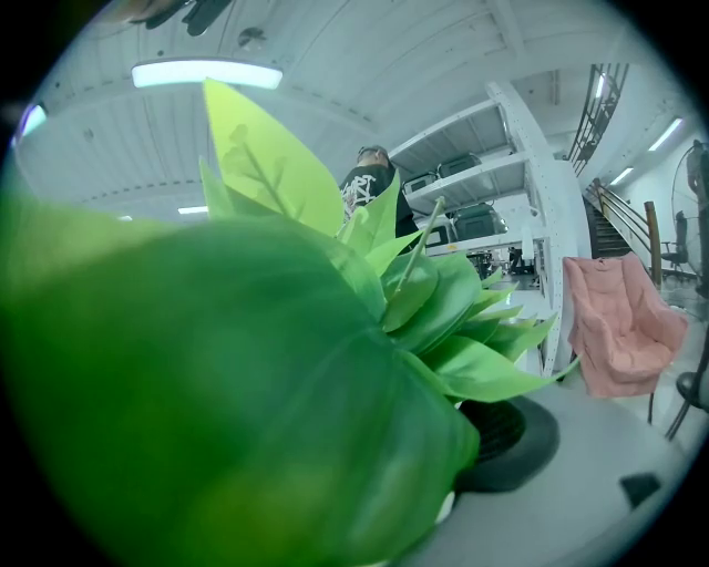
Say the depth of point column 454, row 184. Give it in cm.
91.7 cm.

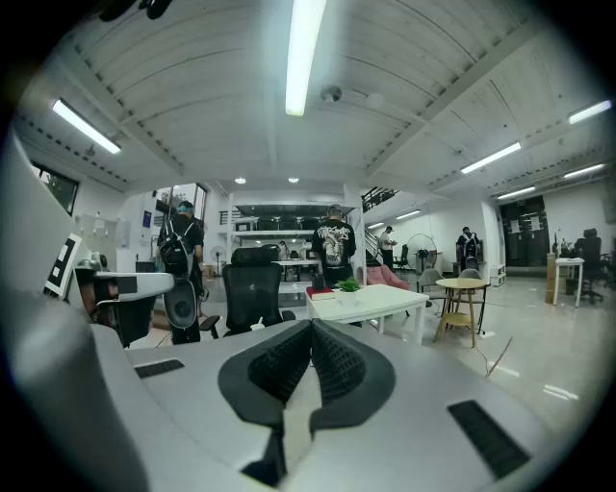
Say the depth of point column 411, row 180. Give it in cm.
316.6 cm.

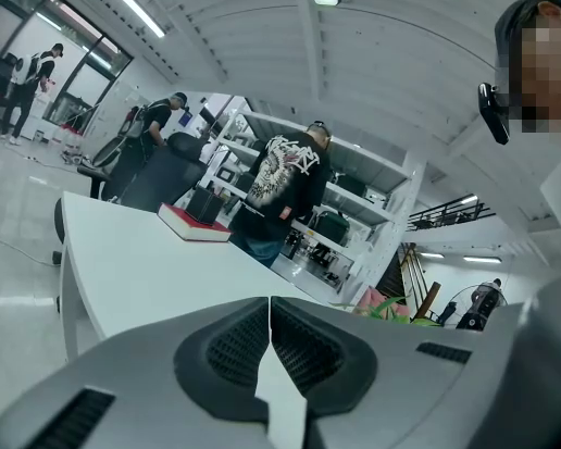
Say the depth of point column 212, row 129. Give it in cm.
527.1 cm.

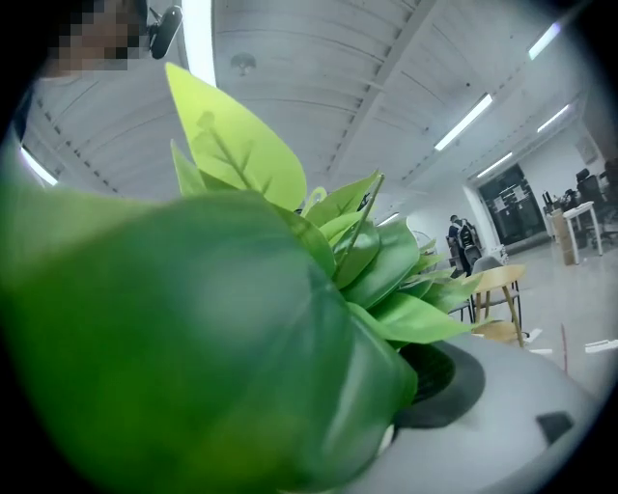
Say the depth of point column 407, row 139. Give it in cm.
195.0 cm.

